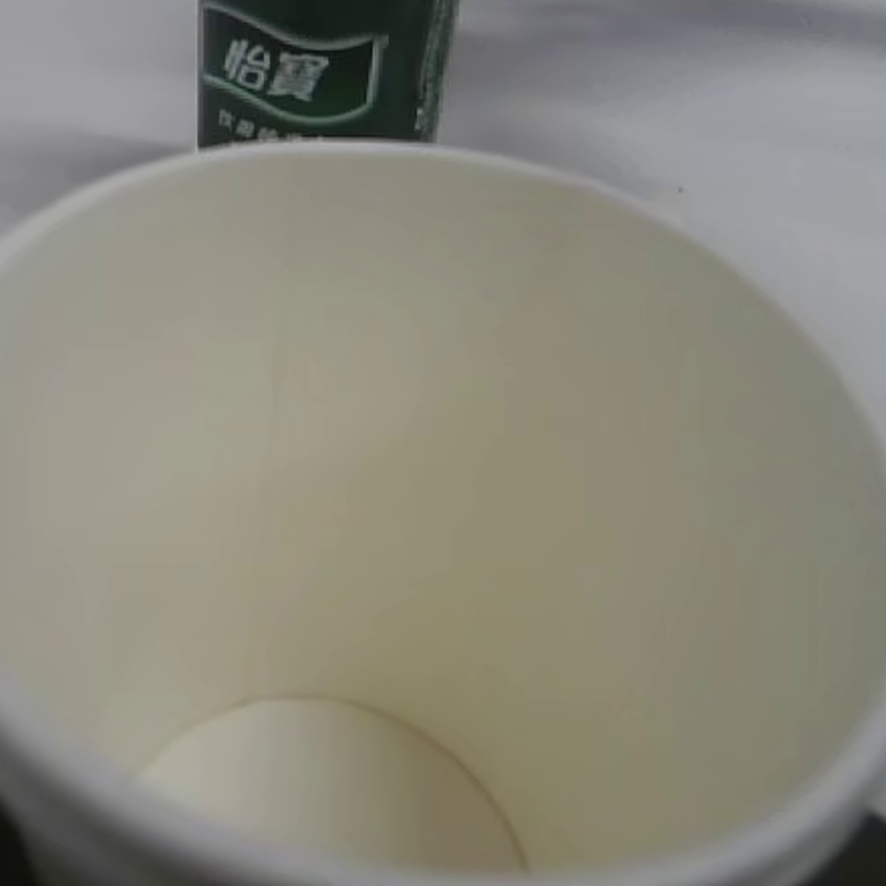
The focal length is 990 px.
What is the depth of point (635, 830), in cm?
9.3
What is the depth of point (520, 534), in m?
0.13
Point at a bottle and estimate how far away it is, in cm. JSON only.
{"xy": [327, 19], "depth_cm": 19.4}
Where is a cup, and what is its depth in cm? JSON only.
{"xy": [389, 522], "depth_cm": 13.5}
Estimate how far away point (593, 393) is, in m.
0.11
